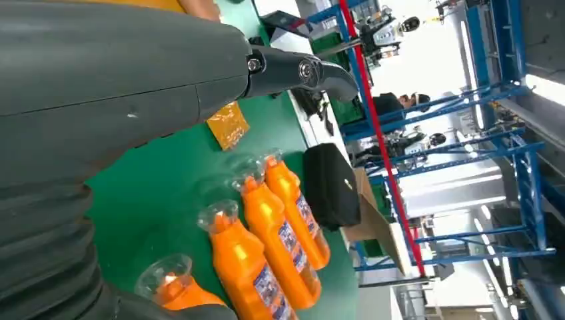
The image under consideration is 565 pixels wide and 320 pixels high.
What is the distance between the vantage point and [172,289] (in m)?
0.311

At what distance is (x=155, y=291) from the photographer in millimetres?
308

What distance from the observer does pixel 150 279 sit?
31.9 centimetres

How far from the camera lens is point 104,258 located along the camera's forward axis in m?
0.295

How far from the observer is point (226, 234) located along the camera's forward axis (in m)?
0.413

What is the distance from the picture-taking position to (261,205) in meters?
0.509
